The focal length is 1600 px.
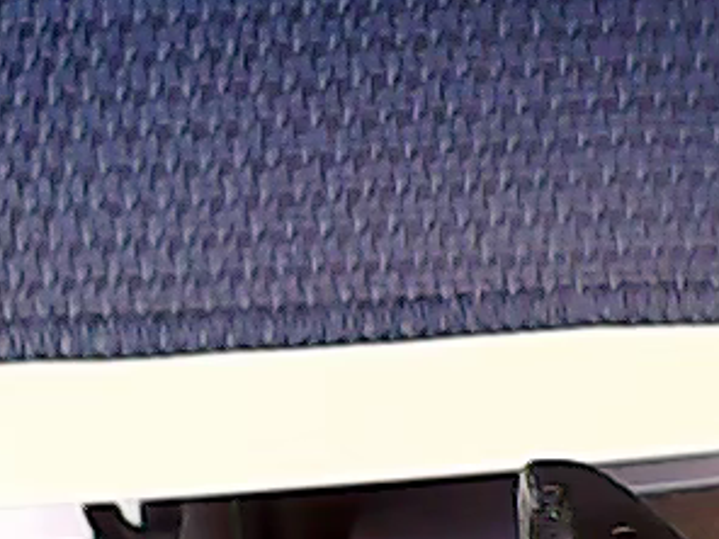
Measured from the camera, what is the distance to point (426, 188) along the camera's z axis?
315 millimetres

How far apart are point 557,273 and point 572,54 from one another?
0.142 ft

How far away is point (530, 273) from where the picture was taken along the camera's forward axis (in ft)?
1.041

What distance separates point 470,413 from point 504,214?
43mm

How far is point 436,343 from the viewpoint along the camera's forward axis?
12.91 inches

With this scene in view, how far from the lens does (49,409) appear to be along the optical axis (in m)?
0.333

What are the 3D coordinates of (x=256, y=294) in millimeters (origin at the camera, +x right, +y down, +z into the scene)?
(-21, 5, 320)

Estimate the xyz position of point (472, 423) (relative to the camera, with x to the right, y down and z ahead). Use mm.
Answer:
(23, 32, 330)

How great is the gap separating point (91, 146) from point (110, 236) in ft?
0.060

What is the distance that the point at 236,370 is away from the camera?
32.8 centimetres

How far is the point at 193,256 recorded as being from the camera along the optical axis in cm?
31.9

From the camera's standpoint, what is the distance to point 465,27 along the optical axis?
31.1cm

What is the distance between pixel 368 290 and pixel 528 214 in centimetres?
3.5

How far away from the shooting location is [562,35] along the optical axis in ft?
1.019

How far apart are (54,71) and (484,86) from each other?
0.085 m

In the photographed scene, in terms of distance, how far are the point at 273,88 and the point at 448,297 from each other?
54mm

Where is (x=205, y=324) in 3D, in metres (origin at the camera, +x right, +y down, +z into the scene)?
(-0.031, 0.011, 0.323)

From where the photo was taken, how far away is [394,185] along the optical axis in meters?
0.315
